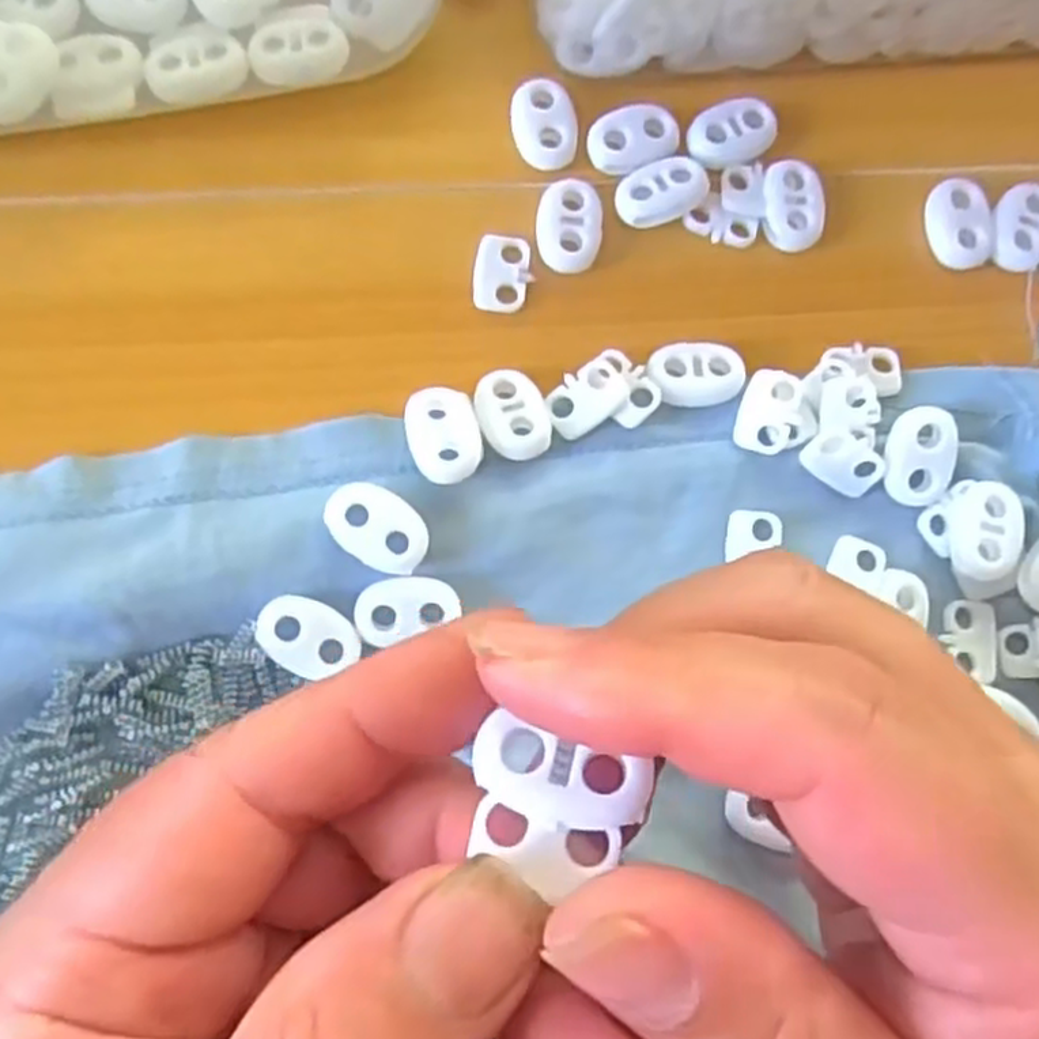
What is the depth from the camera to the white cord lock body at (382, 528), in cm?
20.1
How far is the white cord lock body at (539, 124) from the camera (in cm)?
22.4
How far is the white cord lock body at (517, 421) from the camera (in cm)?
20.9
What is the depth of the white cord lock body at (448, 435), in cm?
20.6
